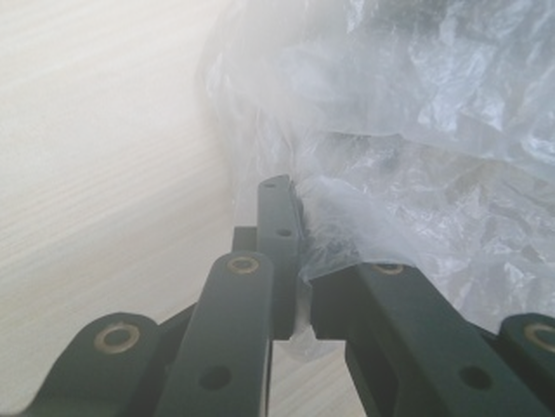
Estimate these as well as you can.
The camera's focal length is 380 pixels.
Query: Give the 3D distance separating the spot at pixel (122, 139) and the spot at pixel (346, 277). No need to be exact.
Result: 10 centimeters.
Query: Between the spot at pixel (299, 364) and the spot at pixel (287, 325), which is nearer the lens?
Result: The spot at pixel (287, 325).
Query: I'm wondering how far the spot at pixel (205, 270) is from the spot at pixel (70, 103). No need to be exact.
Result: 8 centimeters.
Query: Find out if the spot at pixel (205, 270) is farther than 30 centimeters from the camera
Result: Nope.
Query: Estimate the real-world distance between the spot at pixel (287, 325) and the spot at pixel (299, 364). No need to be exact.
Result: 7 centimeters.
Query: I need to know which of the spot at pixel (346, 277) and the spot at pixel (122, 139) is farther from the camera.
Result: The spot at pixel (122, 139).
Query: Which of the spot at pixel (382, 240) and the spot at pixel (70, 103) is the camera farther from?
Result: The spot at pixel (70, 103).
